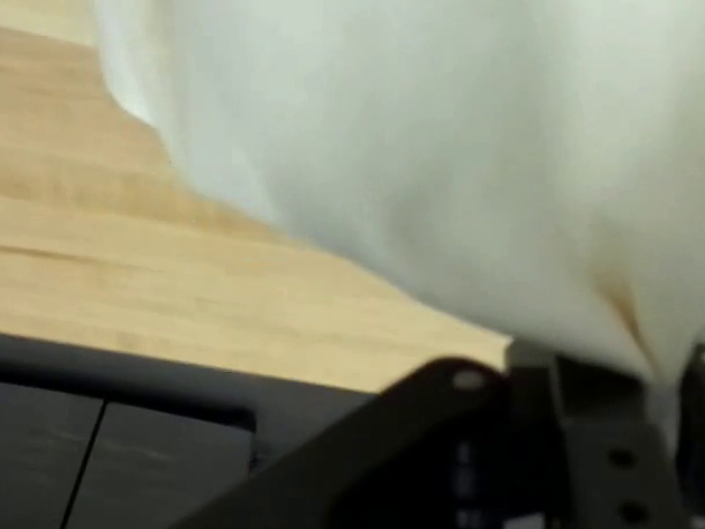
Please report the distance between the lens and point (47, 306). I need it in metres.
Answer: ~0.386 m
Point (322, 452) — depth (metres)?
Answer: ~0.105 m
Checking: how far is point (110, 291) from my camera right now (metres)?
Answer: ~0.373 m
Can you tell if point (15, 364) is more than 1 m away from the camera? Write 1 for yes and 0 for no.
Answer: 1
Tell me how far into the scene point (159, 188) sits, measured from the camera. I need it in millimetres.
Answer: ~320 mm
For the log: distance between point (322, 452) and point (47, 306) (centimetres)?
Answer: ~30.8 cm
